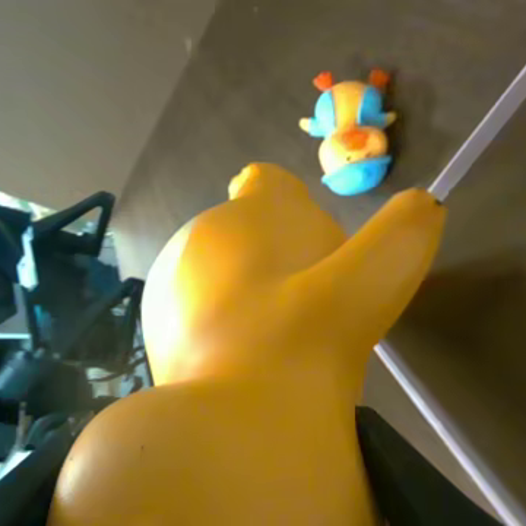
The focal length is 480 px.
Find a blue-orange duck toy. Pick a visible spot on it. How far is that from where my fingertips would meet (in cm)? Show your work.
Where the fingertips would meet: pixel (209, 436), depth: about 9.5 cm
Blue-orange duck toy: pixel (349, 122), depth: about 38.7 cm
Forward = object depth - fingertip depth = 38.7 - 9.5 = 29.2 cm
Right of the fingertips: about 11.4 cm
Down from the fingertips: about -14.9 cm
Total distance = sqrt(forward^2 + right^2 + down^2) = sqrt(29.2^2 + 11.4^2 + (-14.9)^2) = 34.7 cm
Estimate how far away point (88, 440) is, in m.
0.074
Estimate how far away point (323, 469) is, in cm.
7.2
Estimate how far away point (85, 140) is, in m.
0.948
